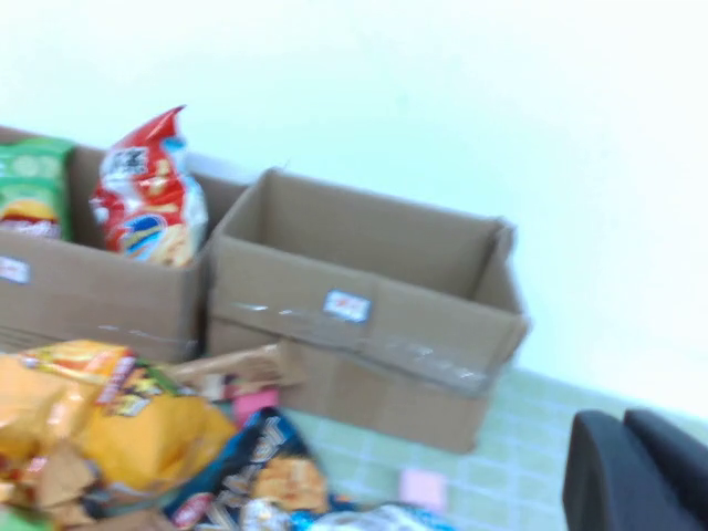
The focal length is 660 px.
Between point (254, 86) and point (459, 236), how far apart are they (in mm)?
279

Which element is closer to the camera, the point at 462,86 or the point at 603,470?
the point at 603,470

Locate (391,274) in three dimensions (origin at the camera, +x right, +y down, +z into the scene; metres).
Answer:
(0.055, 0.001, 0.780)

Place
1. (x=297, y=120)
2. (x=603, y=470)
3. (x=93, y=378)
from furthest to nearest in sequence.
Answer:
1. (x=297, y=120)
2. (x=93, y=378)
3. (x=603, y=470)

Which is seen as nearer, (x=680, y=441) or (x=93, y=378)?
(x=680, y=441)

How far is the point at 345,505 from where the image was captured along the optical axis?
0.58 m

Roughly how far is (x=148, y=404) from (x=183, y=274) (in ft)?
0.41

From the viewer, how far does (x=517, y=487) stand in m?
0.66

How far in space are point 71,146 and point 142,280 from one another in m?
0.24

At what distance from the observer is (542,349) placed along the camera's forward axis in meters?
0.82

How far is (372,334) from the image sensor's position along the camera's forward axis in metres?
0.60

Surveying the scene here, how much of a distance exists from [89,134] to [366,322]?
17.19 inches

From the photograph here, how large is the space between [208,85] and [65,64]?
0.17 meters

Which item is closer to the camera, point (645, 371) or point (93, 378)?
point (93, 378)

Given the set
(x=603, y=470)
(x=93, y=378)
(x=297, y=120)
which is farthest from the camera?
(x=297, y=120)

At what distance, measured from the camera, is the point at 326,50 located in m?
0.70

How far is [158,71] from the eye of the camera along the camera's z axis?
0.74m

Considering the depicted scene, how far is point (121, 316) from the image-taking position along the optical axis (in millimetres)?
624

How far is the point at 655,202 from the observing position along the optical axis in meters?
0.70

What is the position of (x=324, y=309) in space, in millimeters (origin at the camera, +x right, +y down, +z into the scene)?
(-18, 32, 598)

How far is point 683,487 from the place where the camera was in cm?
9.1

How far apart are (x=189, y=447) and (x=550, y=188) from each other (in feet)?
1.49

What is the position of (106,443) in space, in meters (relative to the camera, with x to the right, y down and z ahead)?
(-0.175, 0.125, 0.495)
